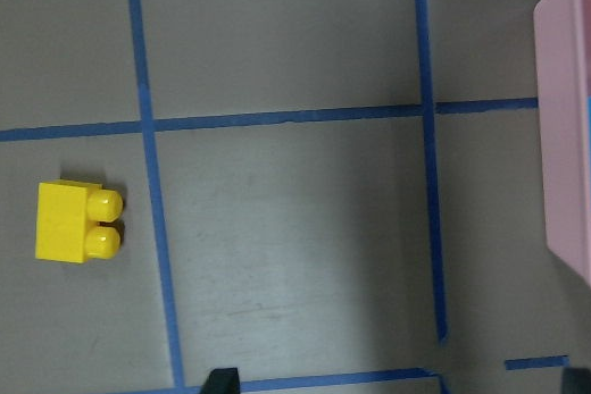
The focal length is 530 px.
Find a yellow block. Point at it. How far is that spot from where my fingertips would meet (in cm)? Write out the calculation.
Where the fingertips would meet: pixel (404, 376), depth ≈ 16.0 cm
Yellow block: pixel (73, 208), depth ≈ 42.4 cm
Forward = object depth - fingertip depth = 42.4 - 16.0 = 26.4 cm
Right of the fingertips ≈ -24.6 cm
Down from the fingertips ≈ -4.0 cm
Distance = sqrt(forward^2 + right^2 + down^2) = sqrt(26.4^2 + (-24.6)^2 + (-4.0)^2) = 36.3 cm
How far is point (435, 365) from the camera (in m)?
0.482
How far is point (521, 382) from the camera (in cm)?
48.7
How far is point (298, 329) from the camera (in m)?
0.473
